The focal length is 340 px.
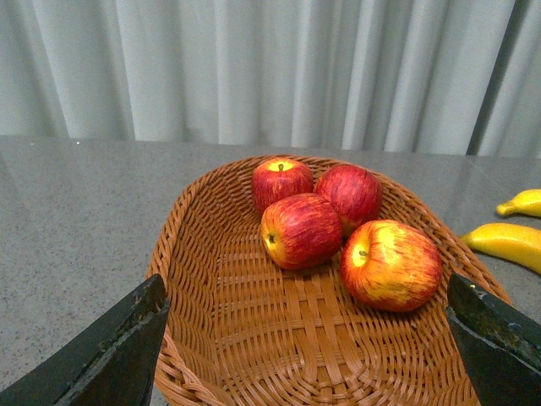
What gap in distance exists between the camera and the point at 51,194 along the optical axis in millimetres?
456

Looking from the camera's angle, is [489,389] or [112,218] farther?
[112,218]

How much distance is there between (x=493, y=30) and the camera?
0.534m

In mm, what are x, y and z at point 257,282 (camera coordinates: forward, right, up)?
(299, -11, -66)

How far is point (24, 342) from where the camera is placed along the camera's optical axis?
0.250 metres

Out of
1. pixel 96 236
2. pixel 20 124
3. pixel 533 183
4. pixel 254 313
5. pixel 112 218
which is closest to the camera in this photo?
pixel 254 313

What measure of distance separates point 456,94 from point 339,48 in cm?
22.7

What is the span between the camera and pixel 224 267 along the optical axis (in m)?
0.314

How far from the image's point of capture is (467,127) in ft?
2.046

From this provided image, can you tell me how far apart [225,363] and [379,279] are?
0.121 meters

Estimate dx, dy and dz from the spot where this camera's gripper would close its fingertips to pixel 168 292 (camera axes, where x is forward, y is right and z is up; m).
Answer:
(0.115, -0.076, -0.036)

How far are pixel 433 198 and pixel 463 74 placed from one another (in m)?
0.263

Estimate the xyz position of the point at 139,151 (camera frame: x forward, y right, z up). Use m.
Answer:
(0.601, -0.233, 0.100)

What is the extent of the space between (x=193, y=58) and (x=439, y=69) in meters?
0.445

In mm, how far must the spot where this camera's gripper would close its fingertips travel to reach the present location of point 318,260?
194

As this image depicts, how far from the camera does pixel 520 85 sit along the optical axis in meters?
0.583

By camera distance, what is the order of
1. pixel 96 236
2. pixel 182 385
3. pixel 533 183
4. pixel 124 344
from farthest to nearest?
1. pixel 533 183
2. pixel 96 236
3. pixel 182 385
4. pixel 124 344

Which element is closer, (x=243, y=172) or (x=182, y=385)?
(x=182, y=385)

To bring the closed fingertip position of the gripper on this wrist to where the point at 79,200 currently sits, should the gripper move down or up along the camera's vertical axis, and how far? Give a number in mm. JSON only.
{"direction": "up", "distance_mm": 29}

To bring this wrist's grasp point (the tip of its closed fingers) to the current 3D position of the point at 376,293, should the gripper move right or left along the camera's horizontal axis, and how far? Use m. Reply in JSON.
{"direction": "right", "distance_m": 0.066}

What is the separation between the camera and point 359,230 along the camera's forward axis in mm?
271

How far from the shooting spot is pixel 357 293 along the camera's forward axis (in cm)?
25.3

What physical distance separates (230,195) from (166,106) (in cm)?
33.1

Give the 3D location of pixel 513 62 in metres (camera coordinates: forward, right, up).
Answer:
(0.565, 0.411, 0.246)

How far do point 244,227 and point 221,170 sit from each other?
0.070 meters

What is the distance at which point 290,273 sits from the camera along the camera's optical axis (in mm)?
309

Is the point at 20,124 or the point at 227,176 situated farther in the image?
the point at 20,124
